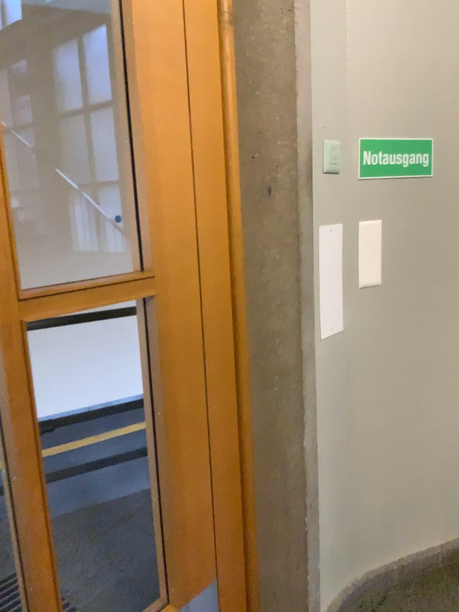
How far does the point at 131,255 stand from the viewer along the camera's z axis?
3.86ft

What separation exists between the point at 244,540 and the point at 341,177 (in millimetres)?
1123

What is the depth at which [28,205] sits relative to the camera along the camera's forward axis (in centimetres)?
99

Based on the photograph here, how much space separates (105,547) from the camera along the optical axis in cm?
212

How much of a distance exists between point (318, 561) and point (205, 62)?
145 cm

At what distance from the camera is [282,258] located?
1.35 m

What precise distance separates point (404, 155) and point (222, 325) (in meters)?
0.79

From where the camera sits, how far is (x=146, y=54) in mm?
1128

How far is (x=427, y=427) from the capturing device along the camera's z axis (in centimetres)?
185

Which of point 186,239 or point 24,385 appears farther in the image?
point 186,239

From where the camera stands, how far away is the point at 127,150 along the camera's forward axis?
1151 mm

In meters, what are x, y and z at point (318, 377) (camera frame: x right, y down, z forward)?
(0.27, 0.24, 1.55)

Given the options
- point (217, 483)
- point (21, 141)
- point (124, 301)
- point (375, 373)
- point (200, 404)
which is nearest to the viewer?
point (21, 141)

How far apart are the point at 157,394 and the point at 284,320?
1.28 feet

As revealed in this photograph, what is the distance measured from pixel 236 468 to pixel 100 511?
117 centimetres

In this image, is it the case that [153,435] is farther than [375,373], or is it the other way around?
[375,373]

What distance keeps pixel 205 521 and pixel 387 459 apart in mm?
718

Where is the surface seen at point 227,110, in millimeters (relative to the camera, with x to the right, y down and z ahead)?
(-4, -487, 1316)

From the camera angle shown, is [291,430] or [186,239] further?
[291,430]

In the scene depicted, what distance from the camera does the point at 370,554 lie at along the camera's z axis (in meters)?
1.82

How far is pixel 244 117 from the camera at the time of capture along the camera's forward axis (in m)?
1.32

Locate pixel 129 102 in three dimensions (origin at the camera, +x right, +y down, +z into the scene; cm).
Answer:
(-22, -43, 112)

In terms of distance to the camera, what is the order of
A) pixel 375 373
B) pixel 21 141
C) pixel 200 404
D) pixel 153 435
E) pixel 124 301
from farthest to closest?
pixel 375 373
pixel 200 404
pixel 153 435
pixel 124 301
pixel 21 141
